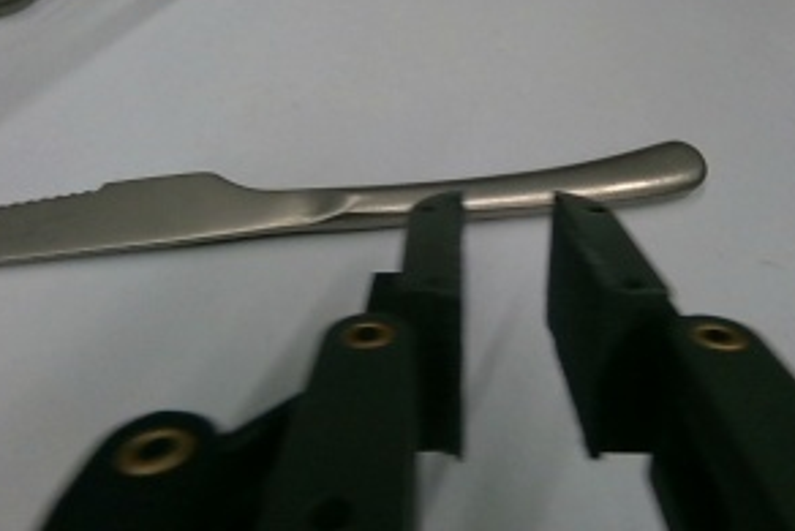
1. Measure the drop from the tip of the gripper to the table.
3 centimeters
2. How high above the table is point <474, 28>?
0 centimeters
